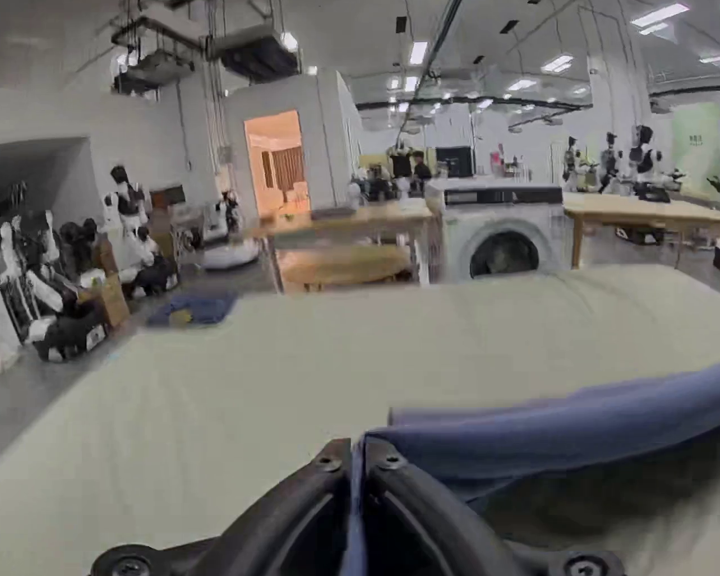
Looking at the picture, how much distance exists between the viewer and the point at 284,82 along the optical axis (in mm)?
5257

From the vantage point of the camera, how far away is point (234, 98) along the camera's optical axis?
5324 millimetres

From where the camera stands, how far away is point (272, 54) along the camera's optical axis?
4.210 metres

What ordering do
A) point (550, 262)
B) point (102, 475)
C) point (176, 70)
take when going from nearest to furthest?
point (102, 475) → point (550, 262) → point (176, 70)

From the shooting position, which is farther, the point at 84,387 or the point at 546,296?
the point at 546,296

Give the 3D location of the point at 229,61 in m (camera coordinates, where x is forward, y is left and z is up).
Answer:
(4.059, 2.081, 3.701)

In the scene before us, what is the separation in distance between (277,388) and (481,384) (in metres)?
0.365

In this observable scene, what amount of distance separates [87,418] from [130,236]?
325.1 cm

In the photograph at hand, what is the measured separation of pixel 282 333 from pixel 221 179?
5739 millimetres

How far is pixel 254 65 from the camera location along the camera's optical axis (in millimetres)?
4388

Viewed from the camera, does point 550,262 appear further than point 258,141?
No

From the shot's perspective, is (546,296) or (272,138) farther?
(272,138)

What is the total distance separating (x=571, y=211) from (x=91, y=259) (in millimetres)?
4892

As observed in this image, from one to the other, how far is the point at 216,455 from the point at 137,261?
12.025 feet

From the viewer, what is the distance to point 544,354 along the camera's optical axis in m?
0.559

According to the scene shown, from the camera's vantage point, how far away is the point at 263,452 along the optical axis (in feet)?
1.323

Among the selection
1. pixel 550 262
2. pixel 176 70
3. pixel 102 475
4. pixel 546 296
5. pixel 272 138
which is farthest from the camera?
pixel 272 138

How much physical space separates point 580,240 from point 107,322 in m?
3.460

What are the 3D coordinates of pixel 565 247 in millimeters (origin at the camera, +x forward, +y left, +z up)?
(1336, -991, 205)

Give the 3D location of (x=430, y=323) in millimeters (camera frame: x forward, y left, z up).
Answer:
(747, -168, -85)

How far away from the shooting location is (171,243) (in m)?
3.953

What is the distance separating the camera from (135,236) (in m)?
2.937

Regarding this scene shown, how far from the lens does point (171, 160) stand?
4.895 meters
